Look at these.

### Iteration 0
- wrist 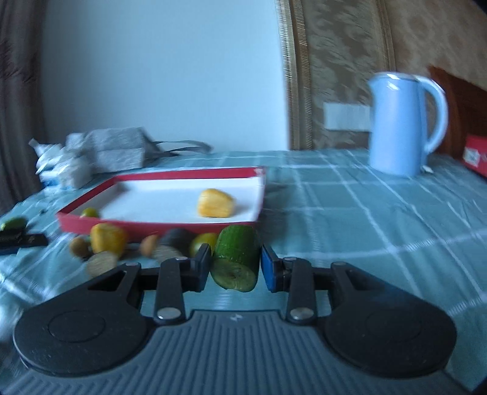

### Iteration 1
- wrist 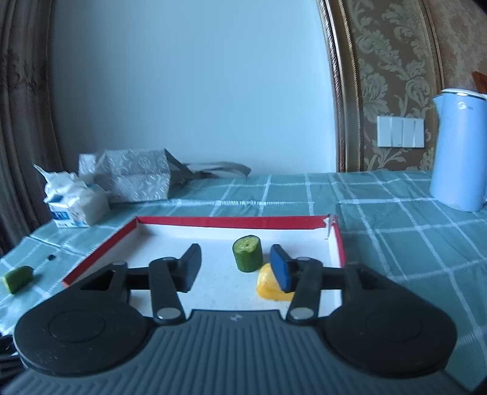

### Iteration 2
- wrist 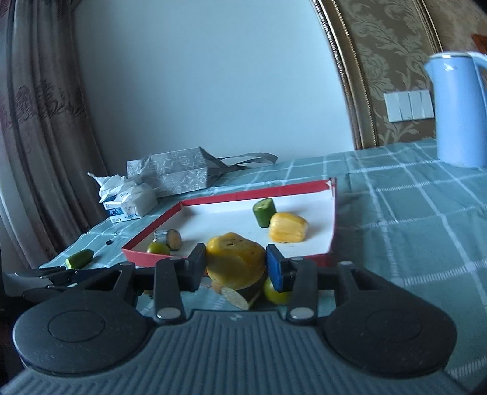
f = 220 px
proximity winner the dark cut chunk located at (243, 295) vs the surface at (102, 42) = The dark cut chunk located at (243, 295).
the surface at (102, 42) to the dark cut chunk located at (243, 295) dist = 1.349 m.
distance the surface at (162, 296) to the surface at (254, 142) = 0.793 m.
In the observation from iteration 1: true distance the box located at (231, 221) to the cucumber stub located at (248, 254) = 0.089 m.
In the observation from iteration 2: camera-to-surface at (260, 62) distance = 0.690 m.
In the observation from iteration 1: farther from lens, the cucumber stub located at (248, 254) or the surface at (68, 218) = The surface at (68, 218).
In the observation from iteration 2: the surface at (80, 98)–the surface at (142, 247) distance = 1.177 m.
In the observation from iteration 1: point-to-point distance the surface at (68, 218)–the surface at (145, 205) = 0.193 m.
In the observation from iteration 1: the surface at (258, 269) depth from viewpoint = 0.259 m.
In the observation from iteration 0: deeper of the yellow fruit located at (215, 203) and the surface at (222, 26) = The surface at (222, 26).
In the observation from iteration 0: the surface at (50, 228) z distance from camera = 0.305 m.
